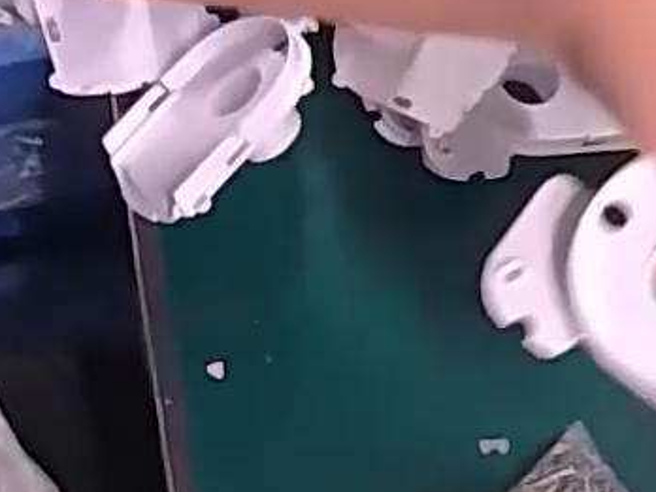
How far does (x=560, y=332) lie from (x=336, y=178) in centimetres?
14.2

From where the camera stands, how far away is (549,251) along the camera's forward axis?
28.9 centimetres

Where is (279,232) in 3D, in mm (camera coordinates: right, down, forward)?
(-17, -5, 403)

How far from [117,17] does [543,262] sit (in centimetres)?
22.8

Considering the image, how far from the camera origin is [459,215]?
401 millimetres

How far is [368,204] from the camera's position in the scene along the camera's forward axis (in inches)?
15.86

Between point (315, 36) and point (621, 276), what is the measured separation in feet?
0.60

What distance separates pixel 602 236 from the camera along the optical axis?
0.28m

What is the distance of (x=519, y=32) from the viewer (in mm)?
290

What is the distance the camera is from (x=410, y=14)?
306 mm

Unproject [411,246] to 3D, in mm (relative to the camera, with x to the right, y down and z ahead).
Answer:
(32, 0, 402)

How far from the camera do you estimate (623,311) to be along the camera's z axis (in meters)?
0.28

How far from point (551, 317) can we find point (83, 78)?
0.23 meters

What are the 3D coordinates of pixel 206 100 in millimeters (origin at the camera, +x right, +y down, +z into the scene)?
(-46, -55, 413)

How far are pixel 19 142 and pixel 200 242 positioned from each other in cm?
30.3

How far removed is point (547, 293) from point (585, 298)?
0.01m

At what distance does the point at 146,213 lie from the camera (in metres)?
0.40

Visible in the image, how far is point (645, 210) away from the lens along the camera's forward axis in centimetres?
27.8
